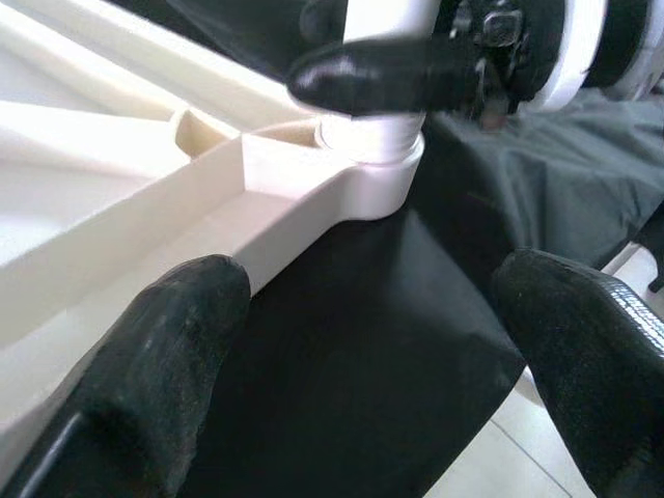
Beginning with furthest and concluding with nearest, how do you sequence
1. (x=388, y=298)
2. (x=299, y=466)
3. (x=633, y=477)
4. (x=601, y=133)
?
1. (x=601, y=133)
2. (x=388, y=298)
3. (x=299, y=466)
4. (x=633, y=477)

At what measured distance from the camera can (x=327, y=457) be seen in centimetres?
11.8

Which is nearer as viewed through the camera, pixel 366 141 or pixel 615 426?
pixel 615 426

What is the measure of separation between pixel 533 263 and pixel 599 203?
0.585ft

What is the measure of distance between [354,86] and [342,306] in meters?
0.078

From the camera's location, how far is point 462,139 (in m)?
0.257

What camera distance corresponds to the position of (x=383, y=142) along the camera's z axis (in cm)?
16.9

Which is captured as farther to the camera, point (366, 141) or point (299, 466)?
point (366, 141)

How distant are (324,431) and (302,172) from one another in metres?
0.096

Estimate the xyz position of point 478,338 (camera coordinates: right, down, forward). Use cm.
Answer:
(5.3, 3.4, 15.6)

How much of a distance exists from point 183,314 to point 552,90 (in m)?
0.126

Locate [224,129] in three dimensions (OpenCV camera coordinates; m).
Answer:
(-0.046, -0.049, 0.176)

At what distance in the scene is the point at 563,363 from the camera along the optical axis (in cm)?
7.2

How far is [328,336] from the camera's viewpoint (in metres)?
0.148

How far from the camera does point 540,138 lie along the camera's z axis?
0.272 metres

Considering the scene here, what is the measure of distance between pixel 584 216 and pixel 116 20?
0.279m

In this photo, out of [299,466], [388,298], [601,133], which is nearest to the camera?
[299,466]

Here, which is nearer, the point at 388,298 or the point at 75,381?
the point at 75,381

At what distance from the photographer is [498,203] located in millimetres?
217

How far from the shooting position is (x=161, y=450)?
6.2 cm

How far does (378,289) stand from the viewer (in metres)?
0.167

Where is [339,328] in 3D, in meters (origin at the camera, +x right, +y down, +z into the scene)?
(0.002, 0.029, 0.151)

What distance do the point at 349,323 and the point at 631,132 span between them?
0.270 metres
